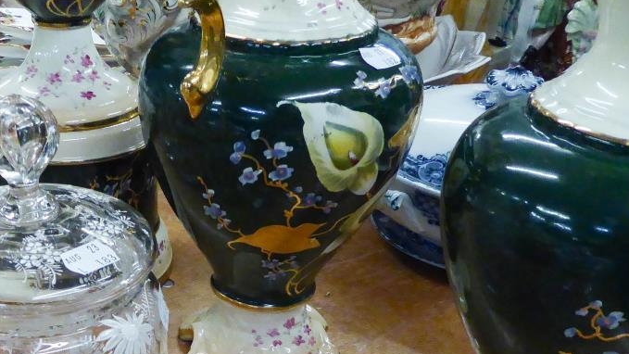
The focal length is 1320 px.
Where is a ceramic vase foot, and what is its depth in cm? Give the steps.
Position in the image: (257, 347)
Edges: (181, 339), (337, 348)
Apparent size = √((337 - 181)² + (348 - 339)²) = 156 px
Real size ≈ 10.0 cm
Depth = focal length × real size / apparent size = 1320 × 10.0 / 156 = 84.6 cm
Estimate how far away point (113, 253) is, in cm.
64.3
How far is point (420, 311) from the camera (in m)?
0.922
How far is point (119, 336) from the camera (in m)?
0.698
